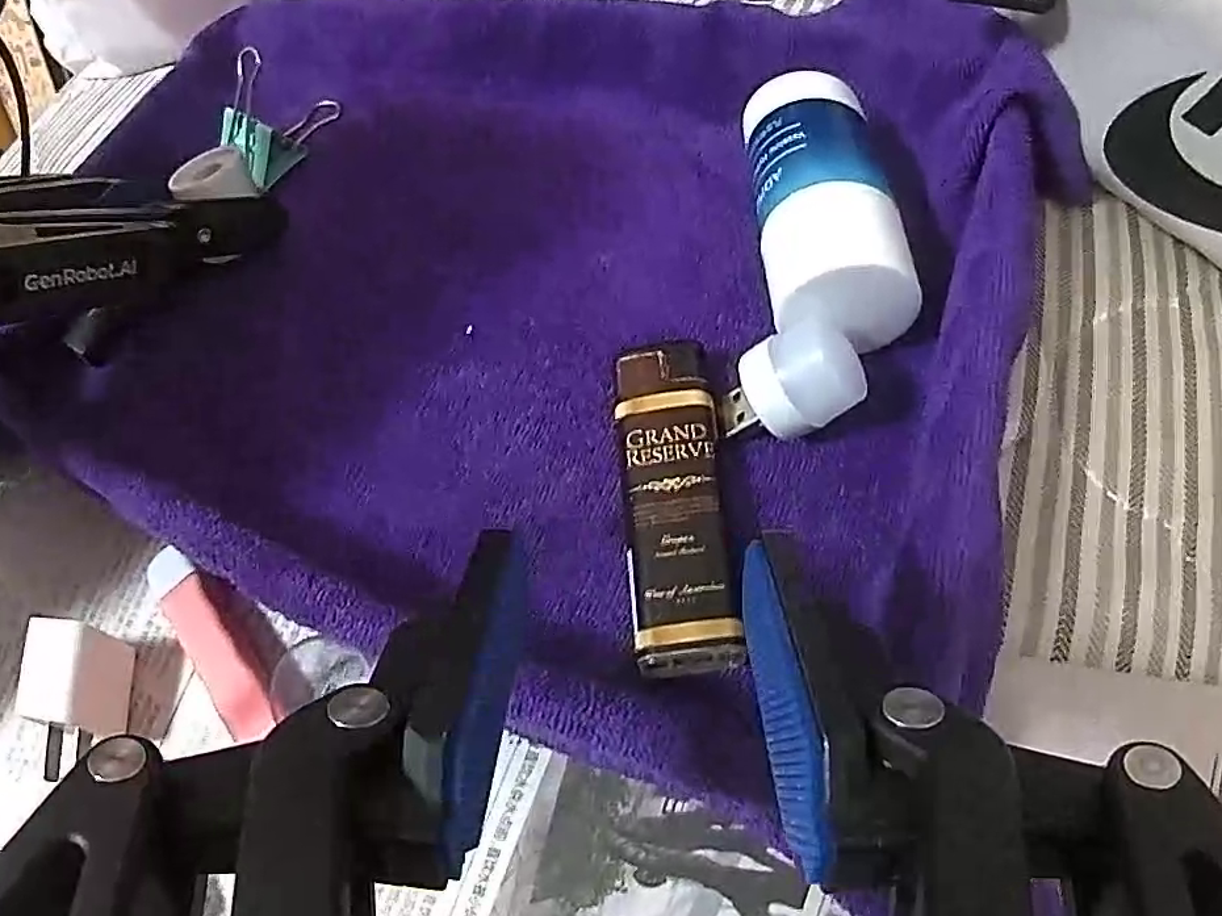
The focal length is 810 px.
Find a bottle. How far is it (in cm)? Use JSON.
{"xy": [840, 270], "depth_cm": 17.4}
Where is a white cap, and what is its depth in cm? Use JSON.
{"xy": [803, 376], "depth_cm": 17.1}
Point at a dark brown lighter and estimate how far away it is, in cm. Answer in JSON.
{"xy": [686, 614], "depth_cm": 15.7}
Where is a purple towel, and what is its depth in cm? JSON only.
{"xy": [526, 199], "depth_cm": 25.2}
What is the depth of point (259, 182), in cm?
27.6
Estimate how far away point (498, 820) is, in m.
0.150
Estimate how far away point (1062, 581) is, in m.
0.160
